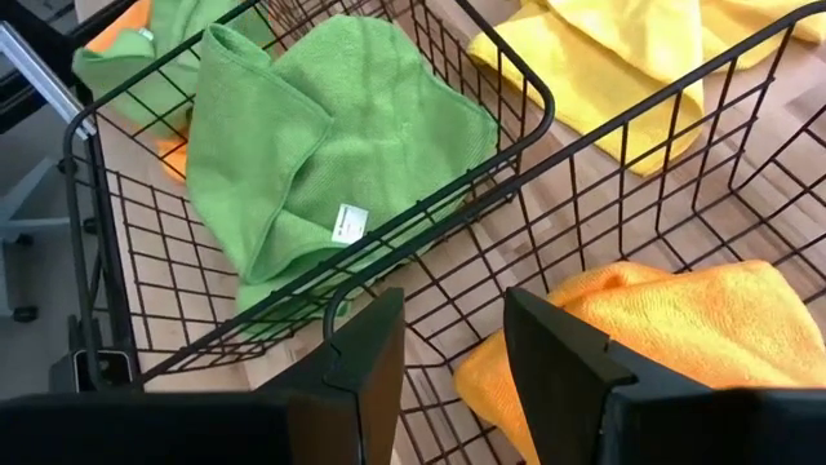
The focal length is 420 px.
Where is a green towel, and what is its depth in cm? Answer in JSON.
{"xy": [324, 142], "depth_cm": 29.5}
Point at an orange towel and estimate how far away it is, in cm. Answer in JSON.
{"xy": [671, 324], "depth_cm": 21.6}
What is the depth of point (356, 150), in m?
0.296
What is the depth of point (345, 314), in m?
0.330
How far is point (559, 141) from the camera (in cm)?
33.8
